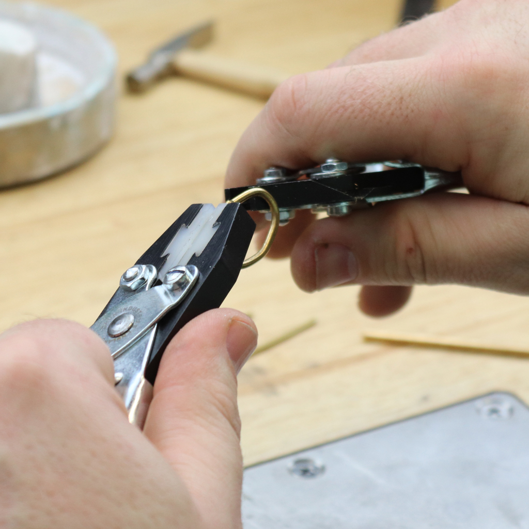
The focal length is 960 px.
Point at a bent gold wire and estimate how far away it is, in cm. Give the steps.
Position in the image: (272, 225)
Endpoints: (259, 187), (263, 257)
Size in pixels = √((263 - 259)² + (257 - 187)²) = 70 px
Actual size ≈ 2.3 cm
Distance from the camera = focal length × actual size / size in pixels = 960 × 2.3 / 70 = 31.5 cm
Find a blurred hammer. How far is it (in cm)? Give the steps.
Position in the image: (202, 66)
Endpoints: (131, 71), (288, 76)
Size in pixels = √((288 - 131)² + (76 - 71)²) = 157 px
Actual size ≈ 10.3 cm
Distance from the camera = focal length × actual size / size in pixels = 960 × 10.3 / 157 = 63.0 cm
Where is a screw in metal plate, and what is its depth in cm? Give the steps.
Position in the image: (495, 408)
Endpoints: (476, 405), (513, 410)
Size in pixels = √((513 - 476)² + (410 - 405)²) = 37 px
Actual size ≈ 1.5 cm
Distance from the camera = focal length × actual size / size in pixels = 960 × 1.5 / 37 = 38.9 cm
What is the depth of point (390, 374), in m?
0.395
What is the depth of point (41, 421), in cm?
23.7
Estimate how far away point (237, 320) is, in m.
0.280
